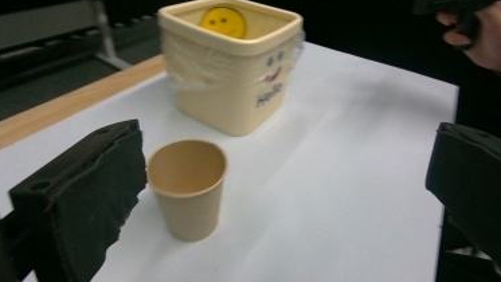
[INFO] the cup width across (cm): 5.6
[INFO] longest extent of the cup (cm): 9.9
[INFO] camera depth of the cup (cm): 30.3
